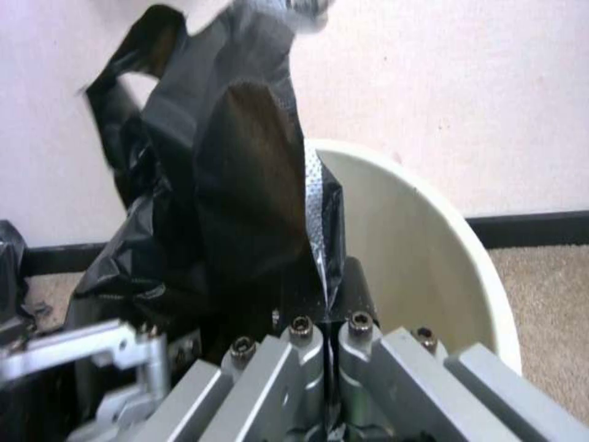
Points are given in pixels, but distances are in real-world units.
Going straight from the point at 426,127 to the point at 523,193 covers 8.3 in.
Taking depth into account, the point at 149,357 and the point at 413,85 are 16.5 in apart.
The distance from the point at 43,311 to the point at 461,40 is 30.1 in.
